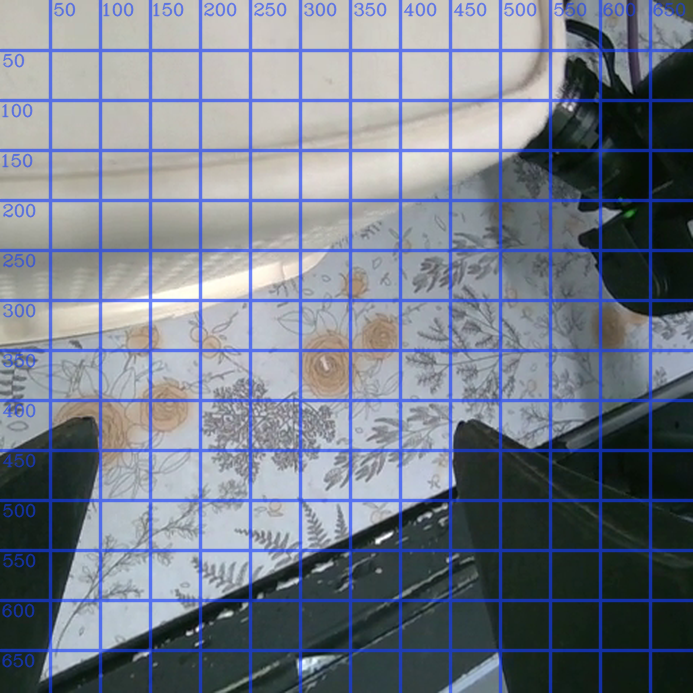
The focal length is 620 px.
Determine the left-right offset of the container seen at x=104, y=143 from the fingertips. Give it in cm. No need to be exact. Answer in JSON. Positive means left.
{"left_cm": 4}
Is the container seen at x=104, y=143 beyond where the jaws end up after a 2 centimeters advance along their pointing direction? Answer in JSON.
{"answer": true}
